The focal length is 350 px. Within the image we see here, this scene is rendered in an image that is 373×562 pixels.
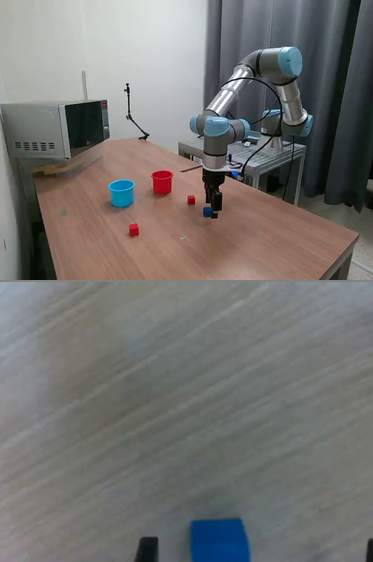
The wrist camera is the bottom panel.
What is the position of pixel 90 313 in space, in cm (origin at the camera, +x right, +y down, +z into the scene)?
(-4.4, -5.1, 16.5)

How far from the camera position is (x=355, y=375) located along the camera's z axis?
0.545 ft

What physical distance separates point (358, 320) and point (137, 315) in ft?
0.329

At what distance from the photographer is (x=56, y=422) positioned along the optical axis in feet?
0.570

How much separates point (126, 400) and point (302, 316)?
3.53 inches

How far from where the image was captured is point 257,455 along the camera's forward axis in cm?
17.3

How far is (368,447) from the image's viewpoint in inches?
6.74

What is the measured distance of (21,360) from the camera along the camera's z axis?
6.68 inches

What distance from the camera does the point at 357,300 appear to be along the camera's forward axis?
0.161 m

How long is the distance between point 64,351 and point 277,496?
12.4 cm

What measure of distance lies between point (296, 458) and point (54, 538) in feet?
0.421

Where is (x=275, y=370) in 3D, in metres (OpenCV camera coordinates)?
(0.042, -0.025, 0.167)

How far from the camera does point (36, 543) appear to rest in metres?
0.184

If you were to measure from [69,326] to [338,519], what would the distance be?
159 mm

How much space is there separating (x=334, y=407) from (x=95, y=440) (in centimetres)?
11.5

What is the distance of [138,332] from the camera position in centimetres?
16.6

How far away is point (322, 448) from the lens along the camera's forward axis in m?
0.172

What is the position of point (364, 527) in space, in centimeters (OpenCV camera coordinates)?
(8.8, 5.1, 17.7)
